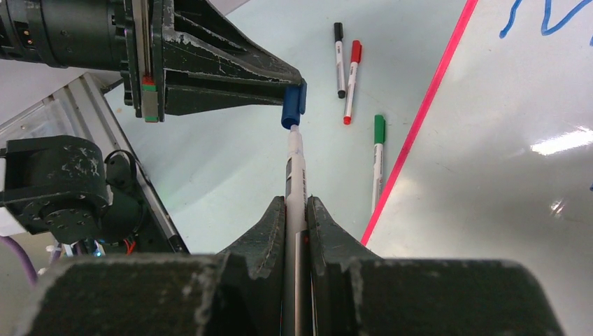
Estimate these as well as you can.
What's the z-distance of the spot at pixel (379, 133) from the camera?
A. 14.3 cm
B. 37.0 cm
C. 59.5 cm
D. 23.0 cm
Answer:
B
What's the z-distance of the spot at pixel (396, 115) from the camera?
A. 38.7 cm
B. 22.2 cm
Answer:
A
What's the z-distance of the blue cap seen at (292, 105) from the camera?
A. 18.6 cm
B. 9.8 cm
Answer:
A
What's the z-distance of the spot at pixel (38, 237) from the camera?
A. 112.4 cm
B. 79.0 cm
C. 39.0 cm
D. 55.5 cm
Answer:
C
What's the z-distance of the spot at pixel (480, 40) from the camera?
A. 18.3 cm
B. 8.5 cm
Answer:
A
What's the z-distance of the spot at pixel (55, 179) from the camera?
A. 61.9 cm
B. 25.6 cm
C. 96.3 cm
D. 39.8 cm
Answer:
B
